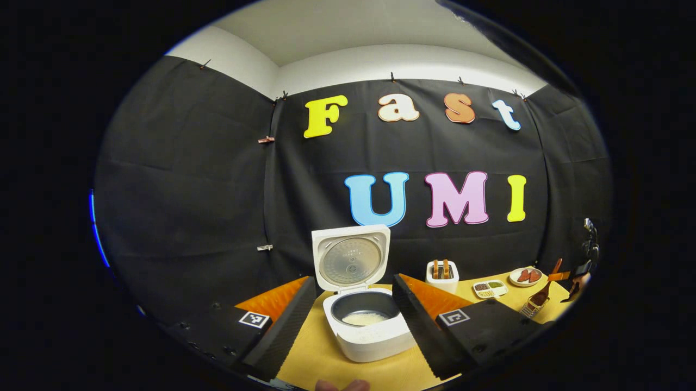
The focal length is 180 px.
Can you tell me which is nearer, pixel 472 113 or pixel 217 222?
pixel 217 222

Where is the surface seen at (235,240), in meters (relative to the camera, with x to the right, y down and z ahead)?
(-0.587, 0.247, 0.748)

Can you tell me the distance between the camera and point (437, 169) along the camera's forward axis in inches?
31.61

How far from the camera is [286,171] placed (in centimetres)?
100.3

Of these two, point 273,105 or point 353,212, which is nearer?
point 353,212

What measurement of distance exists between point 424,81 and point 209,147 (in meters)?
1.326

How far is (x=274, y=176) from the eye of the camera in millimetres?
1017

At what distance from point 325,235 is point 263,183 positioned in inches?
28.99

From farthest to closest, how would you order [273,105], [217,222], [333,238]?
[273,105] > [217,222] > [333,238]

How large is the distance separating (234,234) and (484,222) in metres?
1.325

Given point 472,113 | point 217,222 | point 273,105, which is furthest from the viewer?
point 273,105

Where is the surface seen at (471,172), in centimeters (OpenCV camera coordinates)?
(65.1, -15.8, 74.7)

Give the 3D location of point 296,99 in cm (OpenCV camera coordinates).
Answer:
(-37.3, -80.9, 101.7)

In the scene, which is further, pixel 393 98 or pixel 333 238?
pixel 393 98

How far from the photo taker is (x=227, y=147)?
2.399ft

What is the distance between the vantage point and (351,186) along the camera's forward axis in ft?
3.018

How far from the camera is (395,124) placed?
86.4 cm

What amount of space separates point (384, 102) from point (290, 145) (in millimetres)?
652

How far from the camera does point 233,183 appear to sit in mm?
777

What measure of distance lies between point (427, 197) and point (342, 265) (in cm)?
57.6

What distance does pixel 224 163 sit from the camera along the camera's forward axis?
72.1 cm

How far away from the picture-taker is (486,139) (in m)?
0.716

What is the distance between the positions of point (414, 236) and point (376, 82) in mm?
1095
